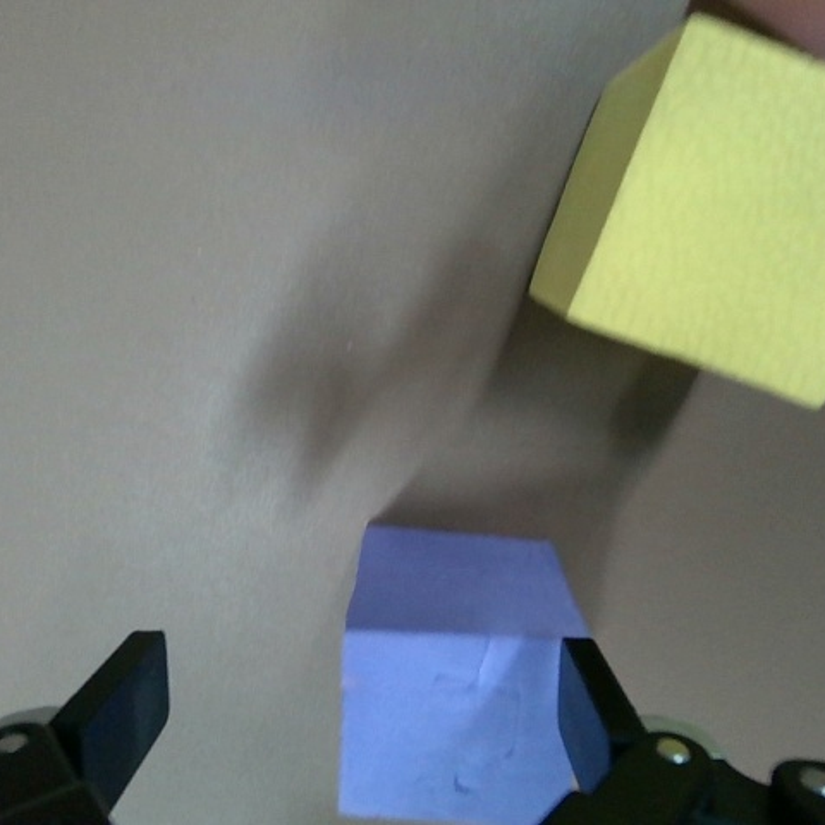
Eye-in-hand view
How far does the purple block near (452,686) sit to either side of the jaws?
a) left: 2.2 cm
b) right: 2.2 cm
b
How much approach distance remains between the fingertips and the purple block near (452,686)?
0.6 cm
